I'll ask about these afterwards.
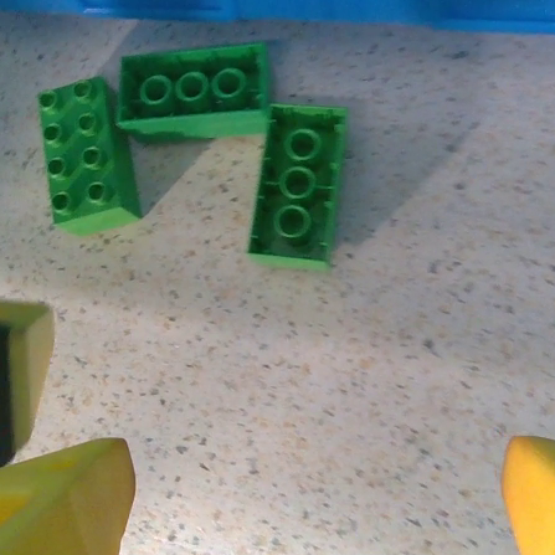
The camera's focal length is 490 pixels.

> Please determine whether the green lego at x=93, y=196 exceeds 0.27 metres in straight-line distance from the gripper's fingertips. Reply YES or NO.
NO.
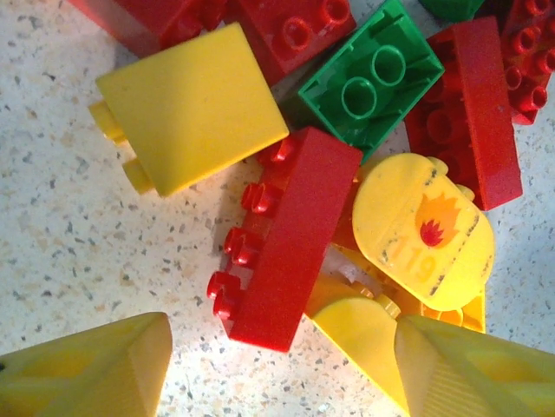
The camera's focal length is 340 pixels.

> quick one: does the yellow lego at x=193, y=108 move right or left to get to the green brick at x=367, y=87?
Right.
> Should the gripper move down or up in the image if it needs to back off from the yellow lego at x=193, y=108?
Down.
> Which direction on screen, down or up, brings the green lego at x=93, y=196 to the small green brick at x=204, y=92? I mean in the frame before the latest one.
Up.
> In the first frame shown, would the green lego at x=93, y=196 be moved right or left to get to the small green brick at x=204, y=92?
Right.
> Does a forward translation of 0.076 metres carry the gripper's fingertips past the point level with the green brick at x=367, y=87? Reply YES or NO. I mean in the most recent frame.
YES.
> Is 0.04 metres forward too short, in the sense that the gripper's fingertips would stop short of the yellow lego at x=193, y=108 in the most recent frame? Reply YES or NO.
NO.
